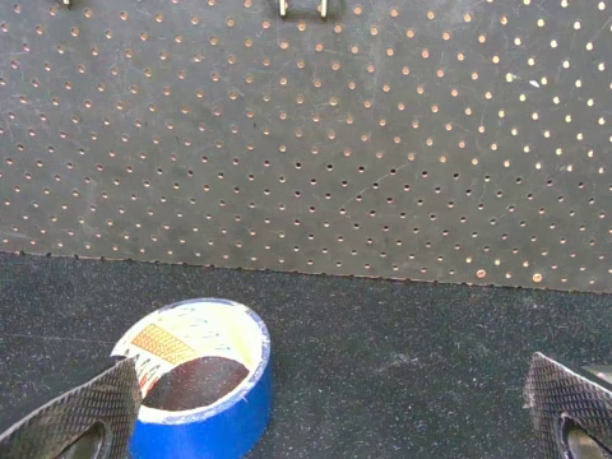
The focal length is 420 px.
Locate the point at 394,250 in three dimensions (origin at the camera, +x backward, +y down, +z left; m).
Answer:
(-0.368, 0.019, -0.079)

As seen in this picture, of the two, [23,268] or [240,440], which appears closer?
[240,440]

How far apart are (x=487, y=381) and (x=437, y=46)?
241 mm

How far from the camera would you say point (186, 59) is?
318mm

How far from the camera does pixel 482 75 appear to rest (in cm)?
30.1

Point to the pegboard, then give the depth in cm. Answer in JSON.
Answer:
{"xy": [439, 152], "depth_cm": 32.8}

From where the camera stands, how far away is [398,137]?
0.326 metres

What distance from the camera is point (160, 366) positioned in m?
0.277

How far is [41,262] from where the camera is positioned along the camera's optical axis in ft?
1.298

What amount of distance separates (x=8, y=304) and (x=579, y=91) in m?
0.471

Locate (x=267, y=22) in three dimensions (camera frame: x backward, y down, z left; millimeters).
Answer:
(-301, -148, 27)

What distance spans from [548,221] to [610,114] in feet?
0.307

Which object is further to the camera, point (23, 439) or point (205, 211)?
point (205, 211)

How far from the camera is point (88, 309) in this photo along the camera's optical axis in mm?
342

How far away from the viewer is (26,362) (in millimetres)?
294

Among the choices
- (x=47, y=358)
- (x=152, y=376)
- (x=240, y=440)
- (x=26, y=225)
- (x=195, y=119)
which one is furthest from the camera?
(x=26, y=225)

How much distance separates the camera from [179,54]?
317 millimetres

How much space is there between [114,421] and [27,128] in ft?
1.140
